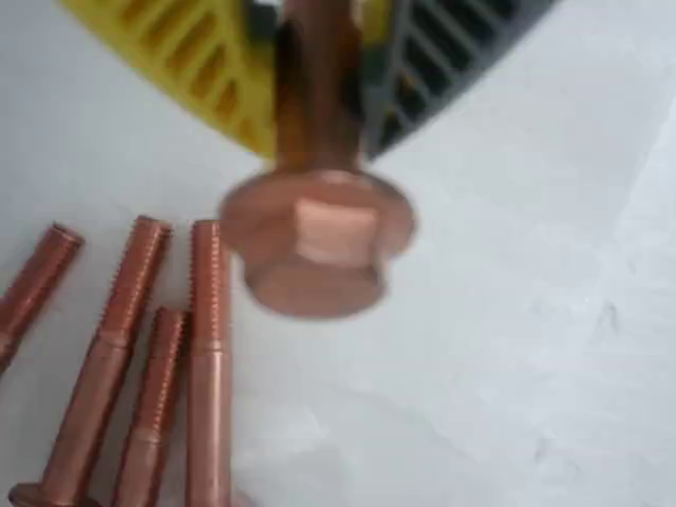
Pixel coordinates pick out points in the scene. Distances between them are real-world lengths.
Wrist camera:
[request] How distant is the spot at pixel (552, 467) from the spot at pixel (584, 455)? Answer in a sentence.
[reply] The real-world distance between the spot at pixel (584, 455) and the spot at pixel (552, 467) is approximately 1.5 cm.
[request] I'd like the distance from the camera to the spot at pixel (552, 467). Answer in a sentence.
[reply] Looking through the camera, the spot at pixel (552, 467) is about 21.0 cm away.
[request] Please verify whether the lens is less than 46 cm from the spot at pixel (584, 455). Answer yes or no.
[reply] yes
